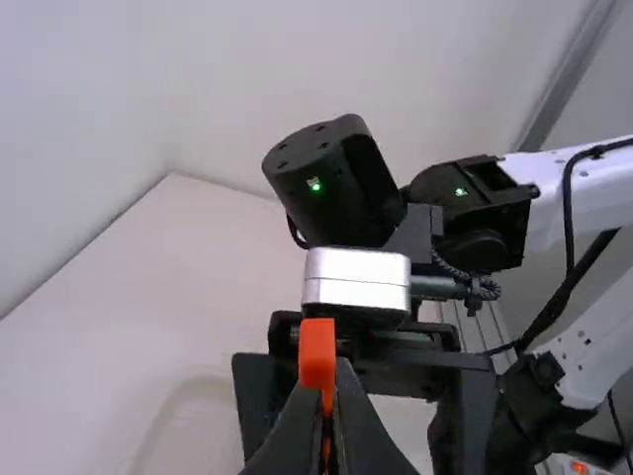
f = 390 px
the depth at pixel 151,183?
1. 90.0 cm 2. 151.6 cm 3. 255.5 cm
1.
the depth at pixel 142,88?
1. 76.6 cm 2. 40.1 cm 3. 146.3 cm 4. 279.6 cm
1.
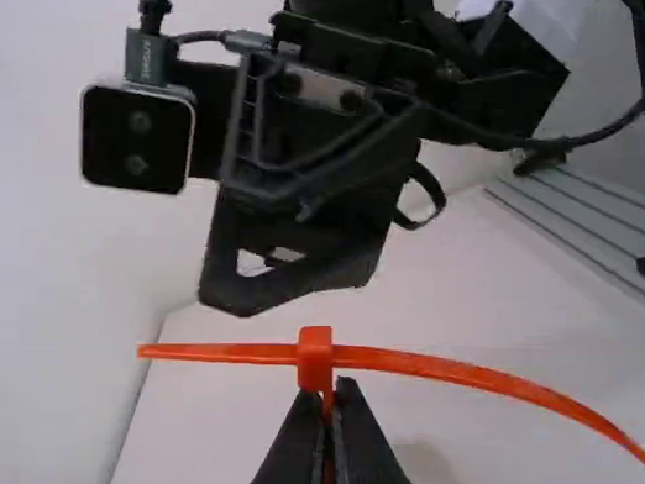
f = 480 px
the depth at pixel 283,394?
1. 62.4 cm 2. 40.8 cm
1.
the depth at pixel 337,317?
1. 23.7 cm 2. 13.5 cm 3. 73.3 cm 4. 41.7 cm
3.
